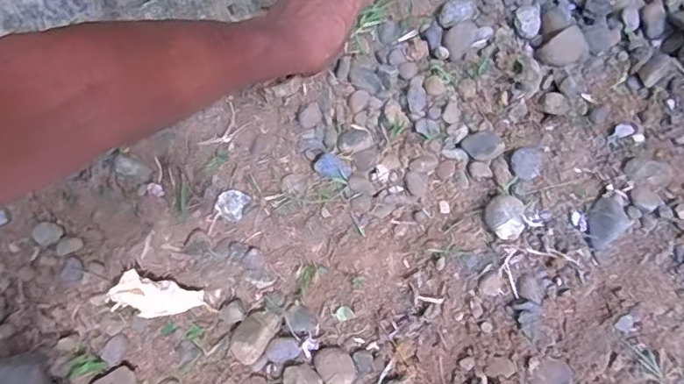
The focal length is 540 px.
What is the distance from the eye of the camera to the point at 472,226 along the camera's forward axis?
54.1 centimetres

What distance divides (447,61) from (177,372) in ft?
1.373

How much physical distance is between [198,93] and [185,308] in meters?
0.216

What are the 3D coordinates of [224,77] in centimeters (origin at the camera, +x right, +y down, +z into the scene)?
(-8.8, -8.6, 40.5)

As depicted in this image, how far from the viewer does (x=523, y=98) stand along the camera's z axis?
57.8cm

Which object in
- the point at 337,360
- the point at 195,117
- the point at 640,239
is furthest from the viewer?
the point at 195,117

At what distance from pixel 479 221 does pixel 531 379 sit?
15.4 centimetres

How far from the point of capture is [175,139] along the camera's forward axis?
0.568m

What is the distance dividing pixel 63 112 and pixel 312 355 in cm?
30.7

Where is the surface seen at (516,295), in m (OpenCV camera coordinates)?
(0.165, 0.098, 0.513)

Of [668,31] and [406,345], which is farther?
[668,31]

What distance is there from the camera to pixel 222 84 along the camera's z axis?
0.411 meters

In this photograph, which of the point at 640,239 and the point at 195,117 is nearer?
the point at 640,239

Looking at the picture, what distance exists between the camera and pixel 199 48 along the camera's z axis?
14.39 inches

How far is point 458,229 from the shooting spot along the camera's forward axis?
53.9 cm

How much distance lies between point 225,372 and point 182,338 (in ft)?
0.164

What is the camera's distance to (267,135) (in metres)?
0.577

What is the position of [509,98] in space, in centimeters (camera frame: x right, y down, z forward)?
(17.9, -10.0, 58.0)

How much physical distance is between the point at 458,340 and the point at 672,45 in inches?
16.61

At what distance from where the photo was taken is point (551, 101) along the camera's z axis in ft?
1.910

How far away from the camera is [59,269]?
0.514 m

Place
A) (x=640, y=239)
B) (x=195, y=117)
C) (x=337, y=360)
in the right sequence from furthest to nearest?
(x=195, y=117) → (x=640, y=239) → (x=337, y=360)

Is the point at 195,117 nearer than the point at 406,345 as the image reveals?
No
